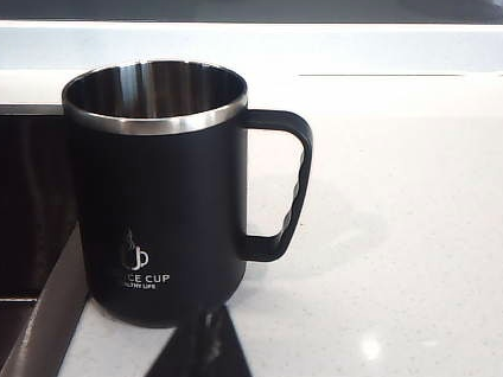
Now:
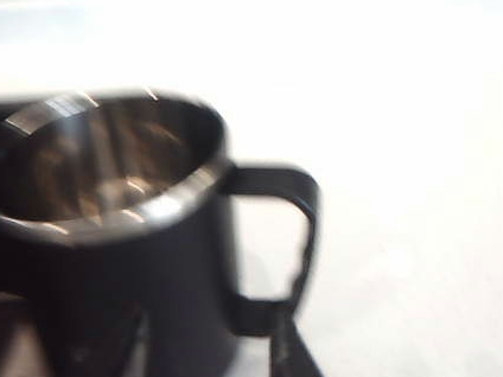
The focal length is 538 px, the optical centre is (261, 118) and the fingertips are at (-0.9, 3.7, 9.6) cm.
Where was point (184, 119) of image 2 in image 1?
[212, 77]
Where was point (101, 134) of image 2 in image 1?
[149, 80]
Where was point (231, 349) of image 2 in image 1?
[236, 267]
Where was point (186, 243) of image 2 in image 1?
[211, 153]
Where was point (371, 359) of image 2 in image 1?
[347, 292]
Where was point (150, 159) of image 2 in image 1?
[184, 101]
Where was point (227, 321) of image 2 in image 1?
[234, 243]
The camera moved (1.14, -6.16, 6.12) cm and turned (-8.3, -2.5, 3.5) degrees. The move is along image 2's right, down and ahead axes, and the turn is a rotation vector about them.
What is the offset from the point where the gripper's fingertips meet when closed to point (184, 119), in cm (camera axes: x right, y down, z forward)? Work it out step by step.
Match in image 1: (212, 77)
Lens distortion: small
With the camera's turn undone = (212, 77) rotated by (8.3, 2.5, -3.5) degrees = (230, 0)
Disparity in y = 0 - 119 = -119 px
Pixels from centre = 0 - 118 = -118 px
Depth = (focal length × move down - pixels from centre × move ahead) / disparity = (538 × (-6.16) - (-118) × 6.12) / (-119) = (-3314.08 - (-722.16)) / (-119) = -2591.92 / (-119) = 21.8 cm
Right of the camera = (x - centre x) × depth / focal length = (184 - 261) × 21.8 / 538 = -3.1 cm
Down from the camera = (y - centre y) × depth / focal length = (119 - 118) × 21.8 / 538 = 0.0 cm
From the fingertips = (right, down, depth) - fingertips = (-3.1, 0.0, 21.8) - (-0.9, 3.7, 9.6) = (-2.2, -3.7, 12.2) cm
Between the fingers? no
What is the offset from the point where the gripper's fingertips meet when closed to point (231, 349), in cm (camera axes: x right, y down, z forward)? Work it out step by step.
Match in image 1: (236, 267)
Lens distortion: small
With the camera's turn undone = (236, 267) rotated by (8.3, 2.5, -3.5) degrees = (266, 186)
Disparity in y = 186 - 349 = -163 px
Pixels from centre = 186 - 118 = 68 px
Depth = (focal length × move down - pixels from centre × move ahead) / disparity = (538 × (-6.16) - 68 × 6.12) / (-163) = (-3314.08 - 416.16) / (-163) = -3730.24 / (-163) = 22.9 cm
Right of the camera = (x - centre x) × depth / focal length = (231 - 261) × 22.9 / 538 = -1.3 cm
Down from the camera = (y - centre y) × depth / focal length = (349 - 118) × 22.9 / 538 = 9.8 cm
From the fingertips = (right, down, depth) - fingertips = (-1.3, 9.8, 22.9) - (-0.9, 3.7, 9.6) = (-0.4, 6.1, 13.3) cm
Between the fingers? no
